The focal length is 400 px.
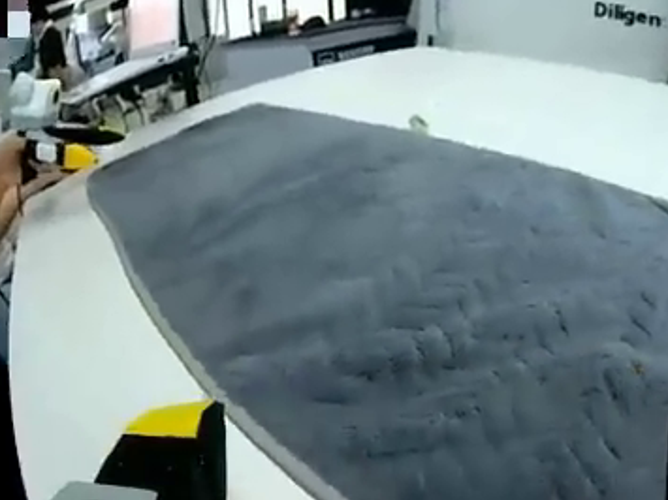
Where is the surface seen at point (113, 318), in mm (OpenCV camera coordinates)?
(-164, 50, 257)

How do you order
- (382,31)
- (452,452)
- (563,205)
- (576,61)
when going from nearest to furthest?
1. (452,452)
2. (563,205)
3. (576,61)
4. (382,31)

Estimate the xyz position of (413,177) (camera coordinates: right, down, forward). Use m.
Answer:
(0.070, -0.065, 0.349)

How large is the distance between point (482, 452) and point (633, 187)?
29.7 cm

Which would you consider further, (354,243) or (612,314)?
(354,243)

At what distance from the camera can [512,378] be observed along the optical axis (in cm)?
16.3

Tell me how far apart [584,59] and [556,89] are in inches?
82.61

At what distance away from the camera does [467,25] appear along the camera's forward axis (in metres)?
2.444

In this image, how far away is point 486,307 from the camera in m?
0.205

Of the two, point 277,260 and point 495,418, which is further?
point 277,260

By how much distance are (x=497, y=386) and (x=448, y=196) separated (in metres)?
0.186

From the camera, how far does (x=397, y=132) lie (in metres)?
0.457

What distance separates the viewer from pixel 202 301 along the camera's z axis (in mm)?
256

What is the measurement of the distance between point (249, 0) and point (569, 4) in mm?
4947

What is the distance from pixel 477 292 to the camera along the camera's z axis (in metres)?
0.216

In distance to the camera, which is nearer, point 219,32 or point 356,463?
point 356,463

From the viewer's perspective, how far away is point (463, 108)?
20.80 inches

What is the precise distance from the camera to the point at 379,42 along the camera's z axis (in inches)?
98.02

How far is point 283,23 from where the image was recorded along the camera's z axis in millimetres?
2472

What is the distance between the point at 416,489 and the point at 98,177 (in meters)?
0.586

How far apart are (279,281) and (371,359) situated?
9.2 cm

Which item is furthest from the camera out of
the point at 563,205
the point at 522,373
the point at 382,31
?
the point at 382,31

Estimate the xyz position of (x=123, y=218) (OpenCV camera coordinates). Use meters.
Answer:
(-0.231, -0.029, 0.387)
